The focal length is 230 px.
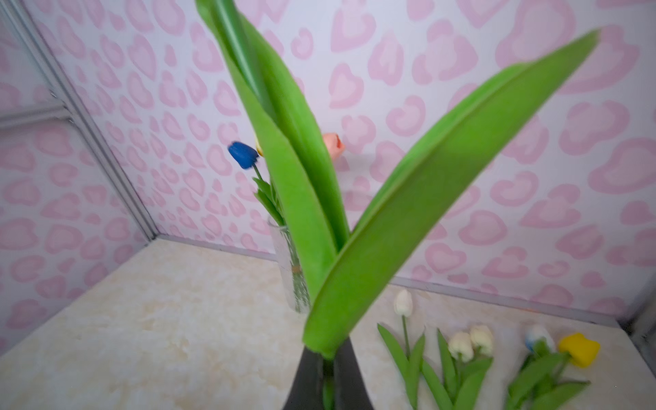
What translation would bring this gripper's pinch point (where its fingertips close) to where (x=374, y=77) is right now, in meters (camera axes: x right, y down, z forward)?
(0.074, -0.232, 0.251)

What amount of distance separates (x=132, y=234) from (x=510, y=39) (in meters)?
1.022

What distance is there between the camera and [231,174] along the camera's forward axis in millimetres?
547

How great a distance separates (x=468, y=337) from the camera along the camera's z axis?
1.166 feet

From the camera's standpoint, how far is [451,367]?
338 mm

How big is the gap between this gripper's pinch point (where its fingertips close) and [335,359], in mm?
21

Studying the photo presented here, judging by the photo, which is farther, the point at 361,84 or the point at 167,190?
the point at 167,190

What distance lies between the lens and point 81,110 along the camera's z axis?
596mm

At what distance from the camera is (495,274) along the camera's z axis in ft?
1.426

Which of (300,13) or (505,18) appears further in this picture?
(300,13)

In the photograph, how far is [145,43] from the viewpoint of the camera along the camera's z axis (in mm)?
454

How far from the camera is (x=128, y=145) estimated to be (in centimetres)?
62.1

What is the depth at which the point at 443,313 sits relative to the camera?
42.1 cm

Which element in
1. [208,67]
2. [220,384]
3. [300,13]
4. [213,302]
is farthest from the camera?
[213,302]

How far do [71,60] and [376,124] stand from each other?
725 mm

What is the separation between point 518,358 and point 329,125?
456mm

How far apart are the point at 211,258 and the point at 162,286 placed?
121 millimetres

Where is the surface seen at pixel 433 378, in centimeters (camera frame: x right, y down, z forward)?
(15.3, 23.1, 32.8)

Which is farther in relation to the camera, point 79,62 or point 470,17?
point 79,62

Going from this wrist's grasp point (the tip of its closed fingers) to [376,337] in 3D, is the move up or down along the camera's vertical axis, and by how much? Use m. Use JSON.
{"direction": "down", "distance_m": 0.166}

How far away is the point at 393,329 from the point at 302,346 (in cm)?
16.6

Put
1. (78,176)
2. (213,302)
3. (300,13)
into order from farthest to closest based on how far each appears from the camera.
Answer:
(78,176)
(213,302)
(300,13)

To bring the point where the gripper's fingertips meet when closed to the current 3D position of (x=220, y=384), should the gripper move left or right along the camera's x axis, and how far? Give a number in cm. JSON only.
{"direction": "left", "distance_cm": 17.3}

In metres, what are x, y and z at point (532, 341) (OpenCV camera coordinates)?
(0.307, 0.188, 0.339)

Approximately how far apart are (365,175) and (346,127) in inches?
3.46

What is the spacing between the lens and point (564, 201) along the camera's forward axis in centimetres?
33.7

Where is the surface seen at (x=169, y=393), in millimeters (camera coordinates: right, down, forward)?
(-258, 288, 376)
